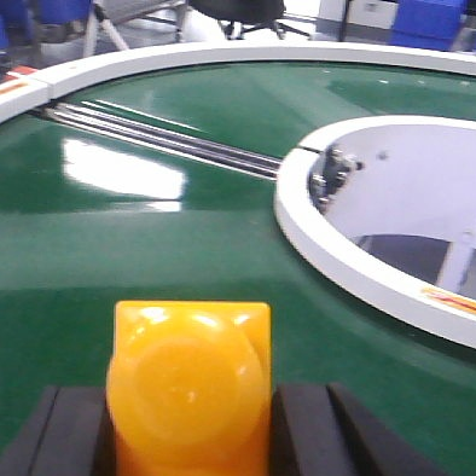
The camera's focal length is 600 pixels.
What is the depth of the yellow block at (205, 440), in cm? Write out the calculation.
True size ≈ 2.9 cm
Edges: (113, 440), (268, 441)
Size in the image = √((268 - 113)² + (441 - 440)²) = 155 px
Depth = focal length × true size / size in the image = 600 × 2.9 / 155 = 11.2 cm
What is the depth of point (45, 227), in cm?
76.5
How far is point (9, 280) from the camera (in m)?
0.663
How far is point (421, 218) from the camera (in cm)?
117.8
